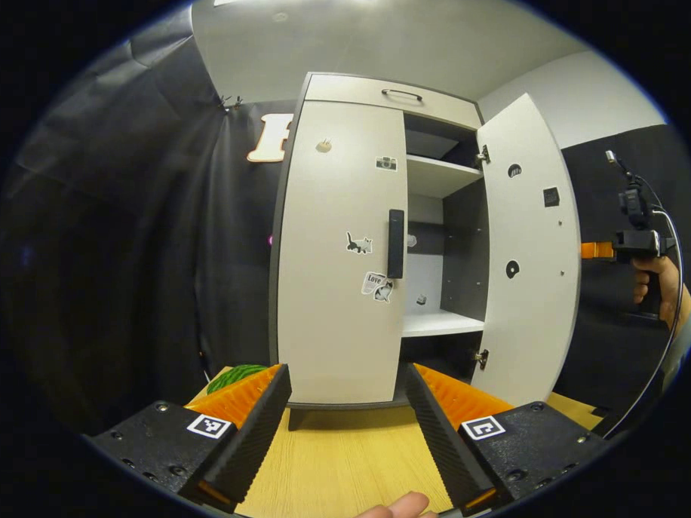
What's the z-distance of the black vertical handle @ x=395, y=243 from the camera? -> Roughly 41 cm.
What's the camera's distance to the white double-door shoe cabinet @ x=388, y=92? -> It's 47 cm away.
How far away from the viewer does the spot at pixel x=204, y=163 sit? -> Close to 74 cm.
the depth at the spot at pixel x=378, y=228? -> The depth is 44 cm.
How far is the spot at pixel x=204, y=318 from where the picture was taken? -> The camera is 76 cm from the spot at pixel x=204, y=318.
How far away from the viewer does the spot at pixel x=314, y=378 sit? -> About 42 cm.
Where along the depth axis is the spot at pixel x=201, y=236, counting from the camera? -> It's roughly 76 cm from the lens.
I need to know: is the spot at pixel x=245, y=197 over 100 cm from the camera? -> no
